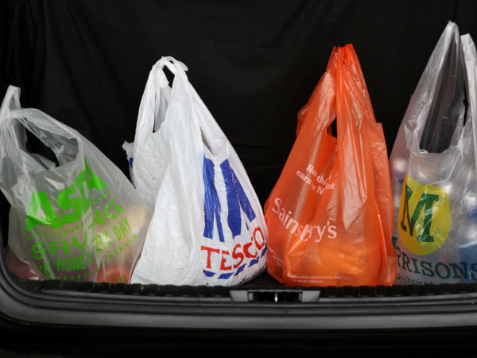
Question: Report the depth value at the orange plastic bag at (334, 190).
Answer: The depth is 1.62 m.

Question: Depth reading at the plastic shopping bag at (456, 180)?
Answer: 1.58 m or so.

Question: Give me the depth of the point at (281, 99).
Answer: 1.75 m, roughly.

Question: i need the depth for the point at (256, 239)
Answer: 1.66 m.

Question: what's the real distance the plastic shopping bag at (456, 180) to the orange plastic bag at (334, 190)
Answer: Estimated: 0.22 m.

